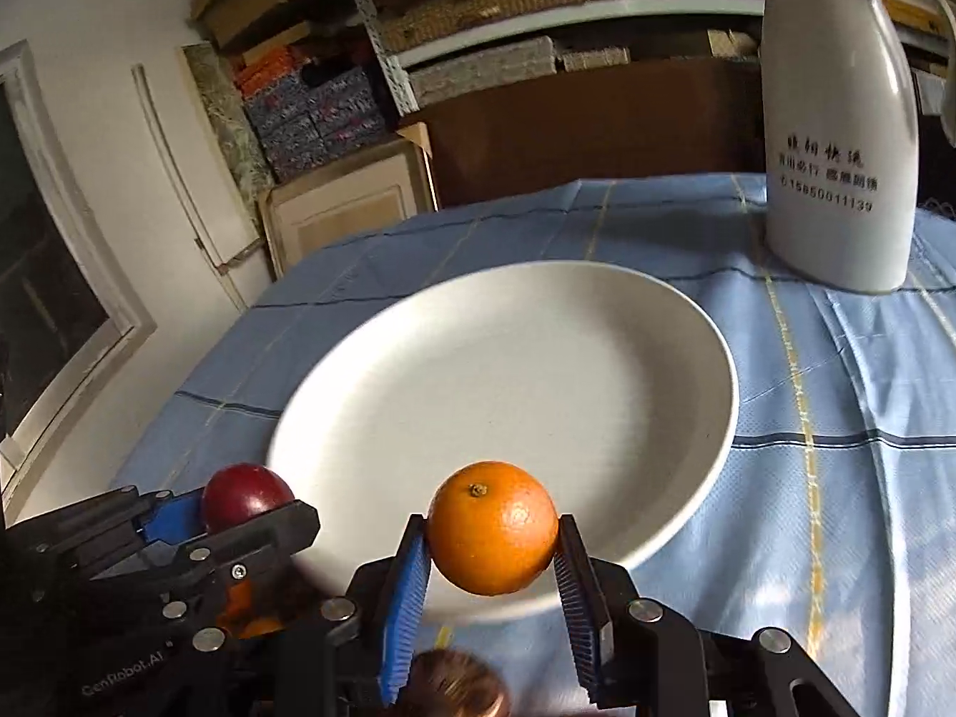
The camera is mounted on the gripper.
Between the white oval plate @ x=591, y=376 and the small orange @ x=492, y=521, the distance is 17 centimeters.
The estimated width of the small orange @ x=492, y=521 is 3 centimeters.
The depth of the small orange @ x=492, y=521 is 10 centimeters.
